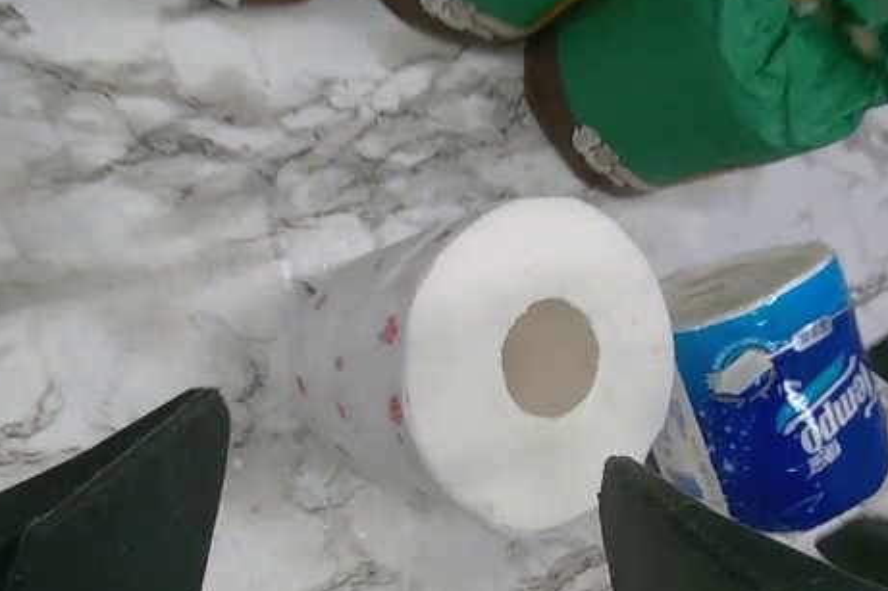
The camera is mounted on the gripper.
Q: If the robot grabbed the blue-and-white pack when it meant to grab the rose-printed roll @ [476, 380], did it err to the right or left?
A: right
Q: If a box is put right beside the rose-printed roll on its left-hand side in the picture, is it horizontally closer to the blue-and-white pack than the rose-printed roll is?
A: no
